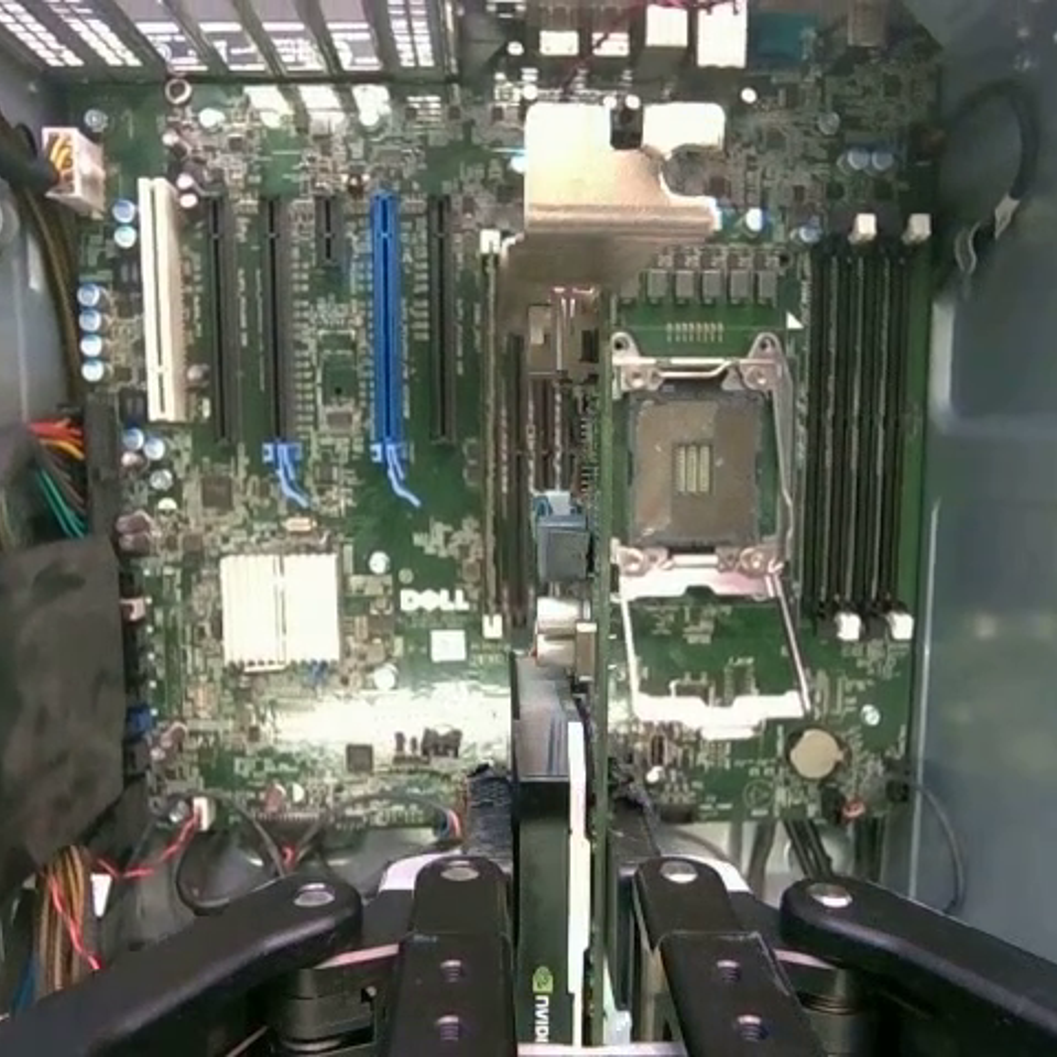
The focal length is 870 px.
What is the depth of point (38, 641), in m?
0.256
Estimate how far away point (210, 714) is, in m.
0.339
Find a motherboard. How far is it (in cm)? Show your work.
Location: (382, 489)
Opposite edges: (121, 441), (920, 416)
Size in the image = sqrt((920 - 121)**2 + (441 - 416)**2) = 799 px
Physical size ~ 30.2 cm
Depth = focal length * physical size / size in the image = 870 * 30.2 / 799 = 32.9 cm
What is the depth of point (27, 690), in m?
0.250
